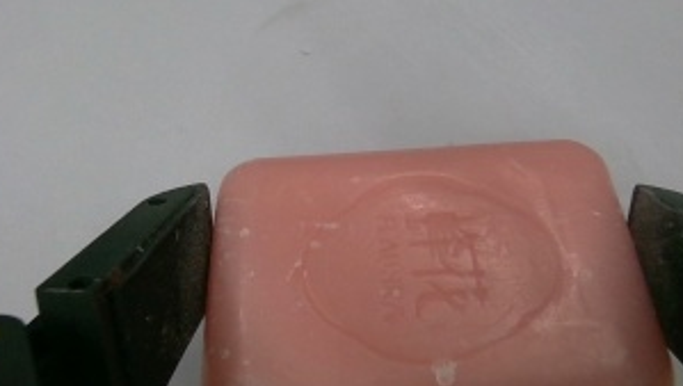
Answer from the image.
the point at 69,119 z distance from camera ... 0.142 metres
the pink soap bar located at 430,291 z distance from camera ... 0.072 metres
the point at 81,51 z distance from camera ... 0.155 metres
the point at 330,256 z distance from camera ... 0.076 metres
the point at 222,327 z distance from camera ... 0.074 metres
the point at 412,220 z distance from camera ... 0.077 metres
